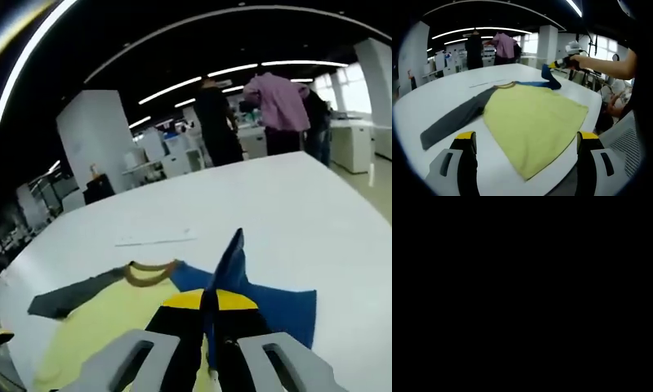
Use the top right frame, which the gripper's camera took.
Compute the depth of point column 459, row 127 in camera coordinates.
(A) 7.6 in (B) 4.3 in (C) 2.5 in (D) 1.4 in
(A) 7.6 in
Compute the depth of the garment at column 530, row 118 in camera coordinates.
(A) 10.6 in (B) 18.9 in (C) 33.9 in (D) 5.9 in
(A) 10.6 in
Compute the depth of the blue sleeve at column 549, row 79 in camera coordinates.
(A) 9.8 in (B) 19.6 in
(B) 19.6 in
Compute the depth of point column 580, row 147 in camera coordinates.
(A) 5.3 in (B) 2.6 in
(B) 2.6 in
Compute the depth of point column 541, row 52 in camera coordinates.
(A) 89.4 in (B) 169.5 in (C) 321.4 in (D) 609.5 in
(B) 169.5 in
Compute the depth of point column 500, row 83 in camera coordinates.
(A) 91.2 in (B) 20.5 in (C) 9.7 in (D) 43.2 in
(B) 20.5 in
